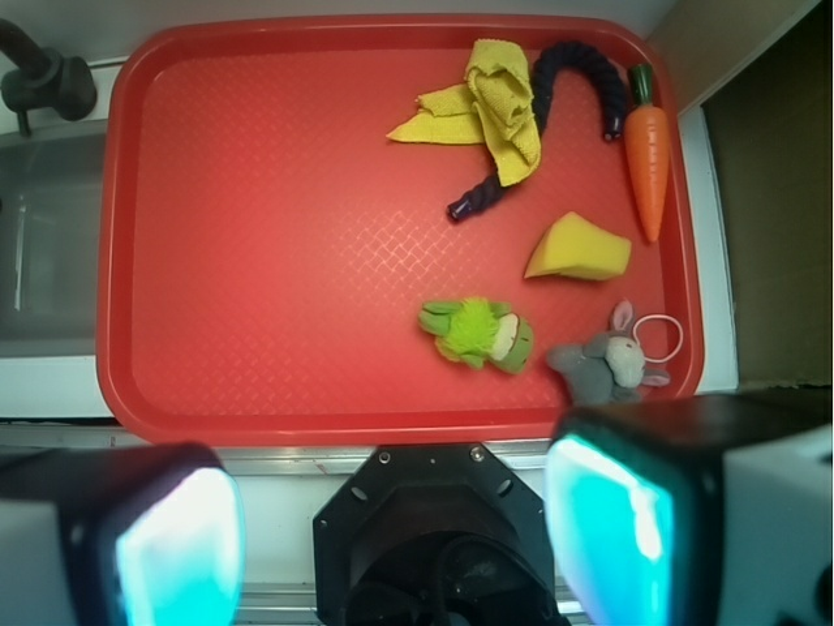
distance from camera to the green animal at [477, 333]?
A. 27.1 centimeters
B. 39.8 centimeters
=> A. 27.1 centimeters
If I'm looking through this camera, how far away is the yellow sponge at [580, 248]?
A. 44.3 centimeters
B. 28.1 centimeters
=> B. 28.1 centimeters
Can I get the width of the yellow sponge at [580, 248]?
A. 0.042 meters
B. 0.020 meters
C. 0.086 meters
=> A. 0.042 meters
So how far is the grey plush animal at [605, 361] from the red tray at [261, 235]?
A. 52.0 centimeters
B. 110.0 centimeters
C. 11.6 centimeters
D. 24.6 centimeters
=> D. 24.6 centimeters
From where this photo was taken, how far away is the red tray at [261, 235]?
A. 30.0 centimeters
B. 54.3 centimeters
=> A. 30.0 centimeters
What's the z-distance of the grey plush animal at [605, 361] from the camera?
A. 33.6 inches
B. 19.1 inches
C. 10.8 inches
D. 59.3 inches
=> C. 10.8 inches
